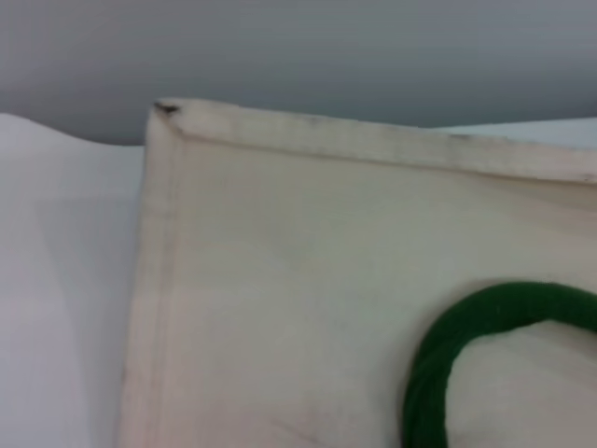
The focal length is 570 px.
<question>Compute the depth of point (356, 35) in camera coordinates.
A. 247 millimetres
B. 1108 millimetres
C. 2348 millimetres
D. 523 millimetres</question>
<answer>A. 247 millimetres</answer>
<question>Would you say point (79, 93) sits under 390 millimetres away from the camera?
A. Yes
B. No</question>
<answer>A. Yes</answer>
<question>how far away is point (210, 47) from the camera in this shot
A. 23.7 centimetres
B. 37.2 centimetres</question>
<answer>A. 23.7 centimetres</answer>
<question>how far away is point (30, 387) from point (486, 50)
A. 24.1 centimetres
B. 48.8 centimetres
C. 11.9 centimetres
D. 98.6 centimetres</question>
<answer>A. 24.1 centimetres</answer>
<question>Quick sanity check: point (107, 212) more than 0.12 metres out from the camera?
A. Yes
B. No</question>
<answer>A. Yes</answer>
